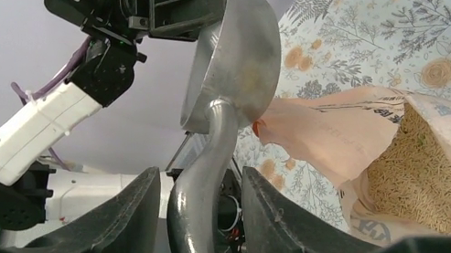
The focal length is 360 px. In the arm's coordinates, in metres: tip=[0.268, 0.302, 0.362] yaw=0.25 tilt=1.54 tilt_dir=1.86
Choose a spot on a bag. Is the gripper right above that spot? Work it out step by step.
Bag: pixel (408, 159)
Spot straight below the gripper: (200, 173)
Offset right in the picture ≈ -0.027 m, after correcting for the viewing angle (in raw pixels, the point is right of the landing spot)
Offset up in the picture ≈ 0.122 m
Picture right, in the arm's axes = (cos(yaw), sin(yaw)) = (cos(0.25), sin(0.25)) = (0.969, 0.247)
Picture up, in the arm's axes = (-sin(yaw), cos(yaw)) = (-0.247, 0.969)
Move = offset right * picture right + offset up * picture up = -0.027 * (0.969, 0.247) + 0.122 * (-0.247, 0.969) = (-0.056, 0.112) m
Goal = tip + move = (0.268, 0.302) + (-0.056, 0.112) = (0.212, 0.414) m
Distance to move = sqrt((-0.056)^2 + 0.112^2) = 0.125 m
Lined up (within 0.02 m)? 0.125 >= 0.02, so no
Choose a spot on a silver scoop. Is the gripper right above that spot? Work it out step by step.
Silver scoop: pixel (237, 59)
Spot straight below the gripper: (200, 173)
Offset right in the picture ≈ 0.015 m
Offset up in the picture ≈ 0.063 m
Picture right, in the arm's axes = (cos(yaw), sin(yaw)) = (cos(0.25), sin(0.25)) = (0.969, 0.247)
Picture up, in the arm's axes = (-sin(yaw), cos(yaw)) = (-0.247, 0.969)
Move = offset right * picture right + offset up * picture up = 0.015 * (0.969, 0.247) + 0.063 * (-0.247, 0.969) = (-0.001, 0.065) m
Goal = tip + move = (0.268, 0.302) + (-0.001, 0.065) = (0.267, 0.367) m
Distance to move = sqrt((-0.001)^2 + 0.065^2) = 0.065 m
Lined up (within 0.02 m)? 0.065 >= 0.02, so no
